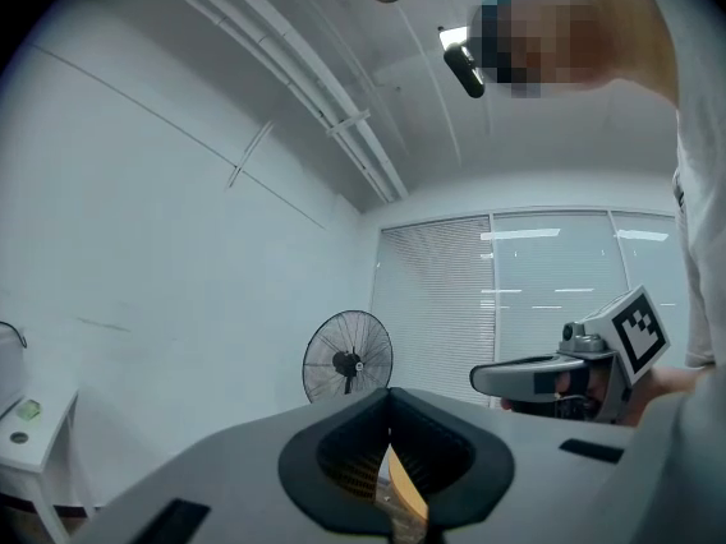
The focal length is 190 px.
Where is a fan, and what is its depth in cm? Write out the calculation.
Position in the image: (350, 355)
Opposite edges: (304, 361), (390, 343)
Size in pixels = sqrt((390 - 304)^2 + (361 - 343)^2) = 88 px
Real size: about 64.8 cm
Depth = focal length * real size / size in pixels = 190 * 64.8 / 88 = 139.9 cm
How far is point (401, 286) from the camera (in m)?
1.82
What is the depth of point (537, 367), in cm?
13.0
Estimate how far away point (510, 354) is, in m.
1.29
